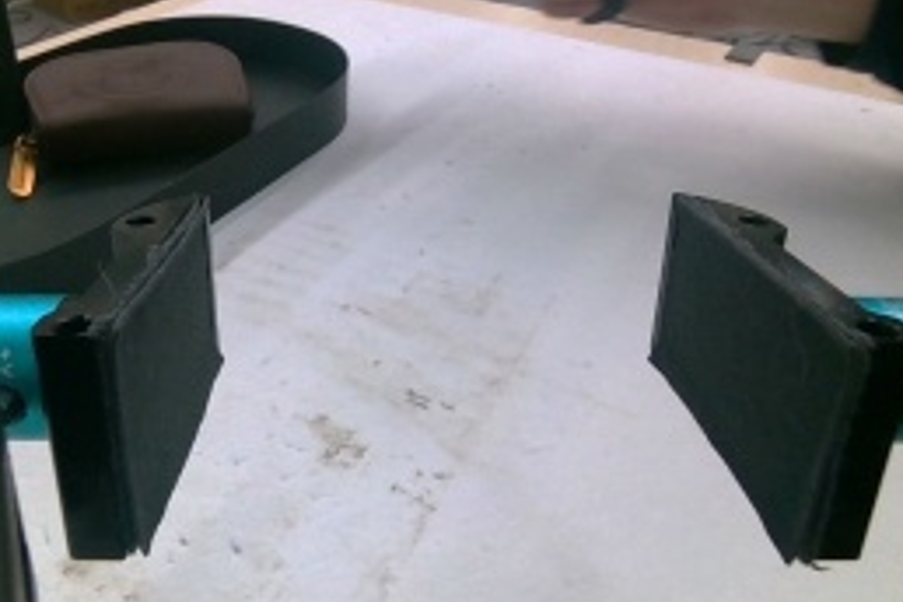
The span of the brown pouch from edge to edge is 10.1 centimeters.
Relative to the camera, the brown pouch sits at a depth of 36.0 centimeters.
